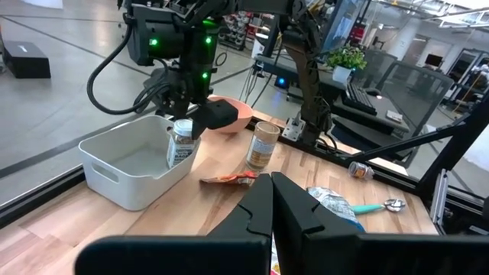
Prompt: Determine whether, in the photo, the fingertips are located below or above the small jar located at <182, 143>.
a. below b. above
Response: a

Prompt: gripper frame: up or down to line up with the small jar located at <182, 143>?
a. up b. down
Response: b

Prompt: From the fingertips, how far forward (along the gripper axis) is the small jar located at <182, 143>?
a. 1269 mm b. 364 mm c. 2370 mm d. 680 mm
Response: b

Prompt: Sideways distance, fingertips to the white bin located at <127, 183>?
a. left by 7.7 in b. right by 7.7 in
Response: a

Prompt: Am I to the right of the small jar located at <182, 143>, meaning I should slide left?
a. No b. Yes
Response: b

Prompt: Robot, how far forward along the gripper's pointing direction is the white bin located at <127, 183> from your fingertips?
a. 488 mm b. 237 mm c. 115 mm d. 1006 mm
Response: b

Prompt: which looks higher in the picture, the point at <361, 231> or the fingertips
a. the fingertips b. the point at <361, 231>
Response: a

